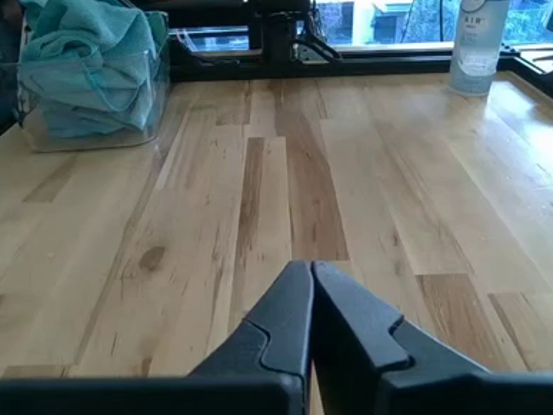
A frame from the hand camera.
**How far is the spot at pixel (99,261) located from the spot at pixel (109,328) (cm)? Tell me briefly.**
Best guess: 7.6 cm.

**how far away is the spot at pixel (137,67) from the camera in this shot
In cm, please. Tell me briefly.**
Estimated at 49.3 cm.

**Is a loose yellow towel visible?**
No

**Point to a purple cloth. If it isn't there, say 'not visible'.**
not visible

